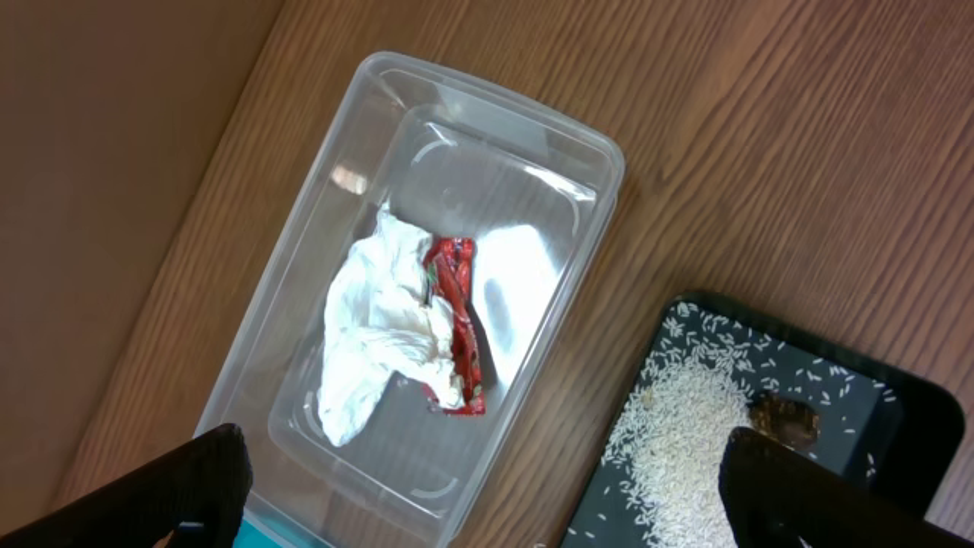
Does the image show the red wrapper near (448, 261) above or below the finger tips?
above
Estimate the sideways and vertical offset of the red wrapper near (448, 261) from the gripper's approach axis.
2.9cm to the left, 8.2cm down
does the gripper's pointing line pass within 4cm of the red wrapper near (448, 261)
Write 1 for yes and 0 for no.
0
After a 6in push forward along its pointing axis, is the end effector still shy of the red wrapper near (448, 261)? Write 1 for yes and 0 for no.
1
